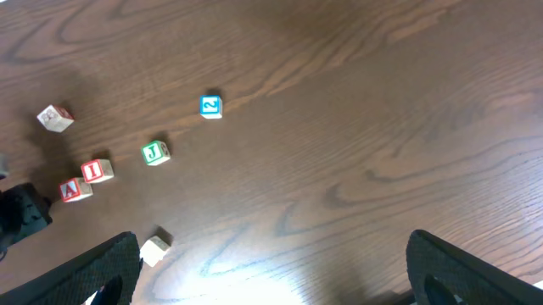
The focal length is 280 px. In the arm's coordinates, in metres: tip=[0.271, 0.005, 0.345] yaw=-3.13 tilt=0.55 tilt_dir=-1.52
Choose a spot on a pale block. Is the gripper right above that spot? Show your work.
Pale block: pixel (76, 190)
Spot straight below the gripper: (274, 198)
Offset right in the picture ≈ -0.308 m
Offset up in the picture ≈ 0.011 m
Picture right, in the arm's axes = (cos(yaw), sin(yaw)) = (cos(-3.13), sin(-3.13)) = (-1.000, -0.012)
Picture up, in the arm's axes = (-sin(yaw), cos(yaw)) = (0.012, -1.000)
Move = offset right * picture right + offset up * picture up = -0.308 * (-1.000, -0.012) + 0.011 * (0.012, -1.000) = (0.308, -0.007) m
Target = tip + move = (0.271, 0.005) + (0.308, -0.007) = (0.579, -0.002) m
Length of the move = sqrt(0.308^2 + (-0.007)^2) = 0.308 m
Lined up (within 0.02 m)? 0.308 >= 0.02, so no
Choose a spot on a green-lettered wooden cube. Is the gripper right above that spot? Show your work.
Green-lettered wooden cube: pixel (155, 152)
Spot straight below the gripper: (274, 198)
Offset right in the picture ≈ -0.186 m
Offset up in the picture ≈ 0.071 m
Picture right, in the arm's axes = (cos(yaw), sin(yaw)) = (cos(-3.13), sin(-3.13)) = (-1.000, -0.012)
Picture up, in the arm's axes = (-sin(yaw), cos(yaw)) = (0.012, -1.000)
Move = offset right * picture right + offset up * picture up = -0.186 * (-1.000, -0.012) + 0.071 * (0.012, -1.000) = (0.187, -0.069) m
Target = tip + move = (0.271, 0.005) + (0.187, -0.069) = (0.458, -0.064) m
Length of the move = sqrt(0.187^2 + (-0.069)^2) = 0.199 m
Lined up (within 0.02 m)? 0.199 >= 0.02, so no
